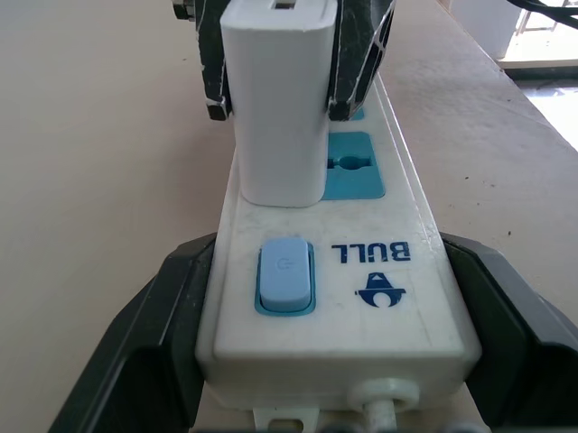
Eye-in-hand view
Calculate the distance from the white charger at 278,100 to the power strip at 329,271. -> 3.9 cm.
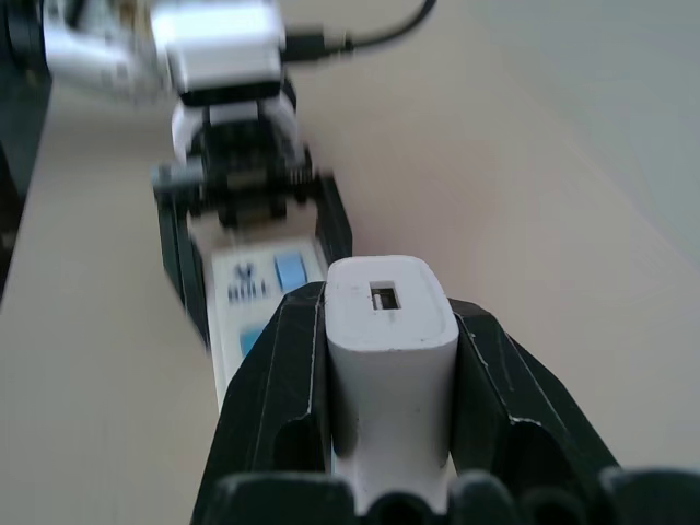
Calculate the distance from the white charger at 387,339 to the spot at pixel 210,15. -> 14.5 cm.
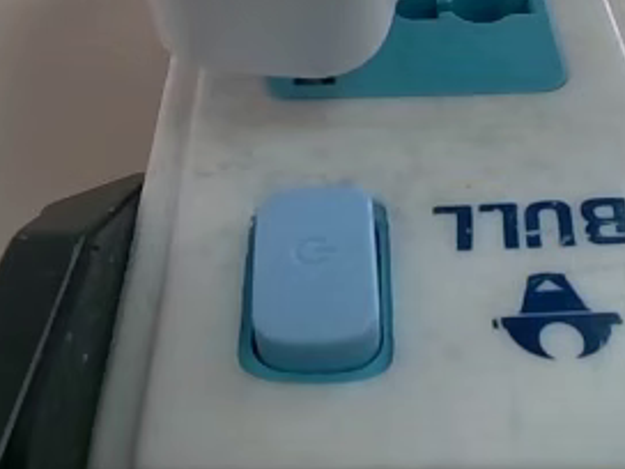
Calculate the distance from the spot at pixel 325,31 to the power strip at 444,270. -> 2.4 cm.
